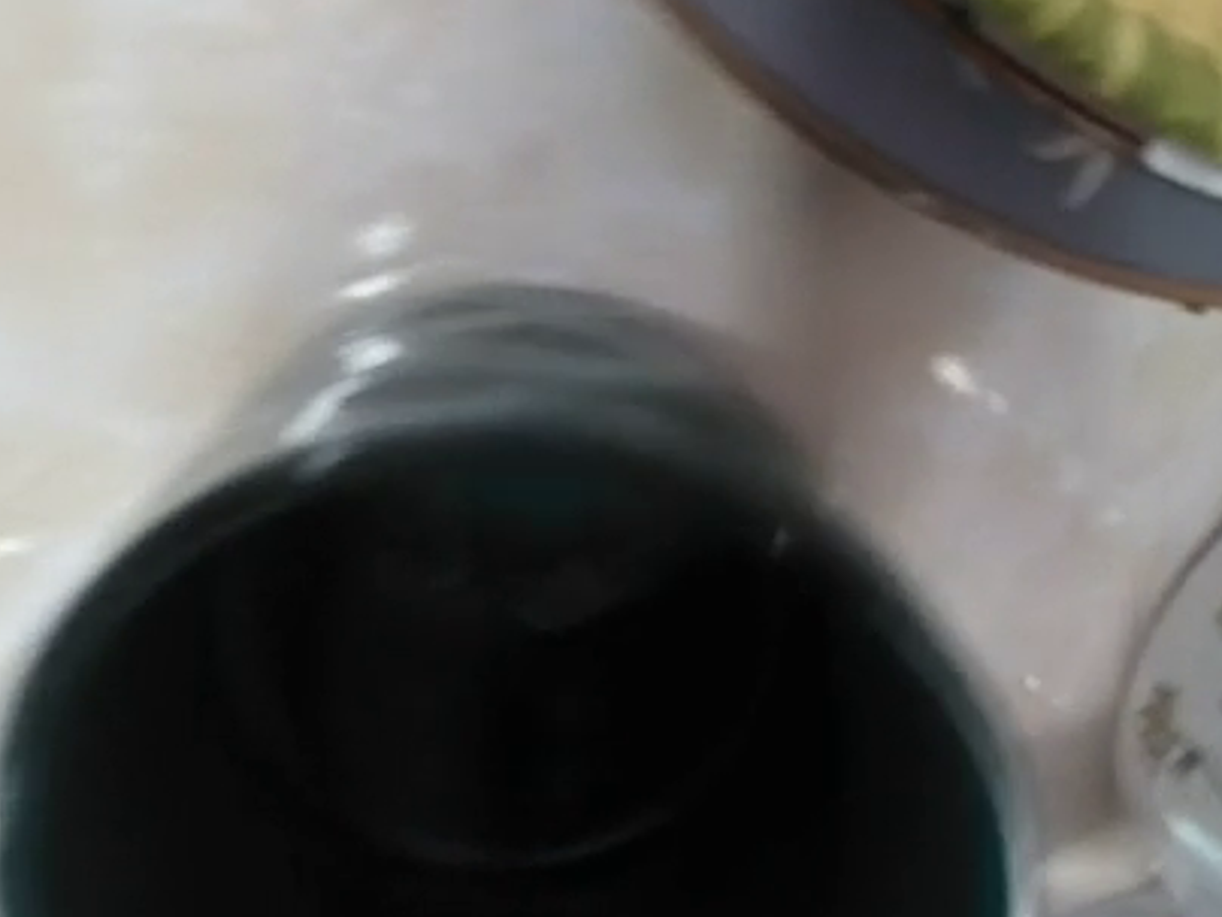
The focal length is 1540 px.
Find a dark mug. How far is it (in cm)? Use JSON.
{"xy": [500, 703], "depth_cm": 19.6}
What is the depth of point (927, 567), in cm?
20.7
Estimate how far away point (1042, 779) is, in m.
0.216
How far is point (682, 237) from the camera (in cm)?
19.4
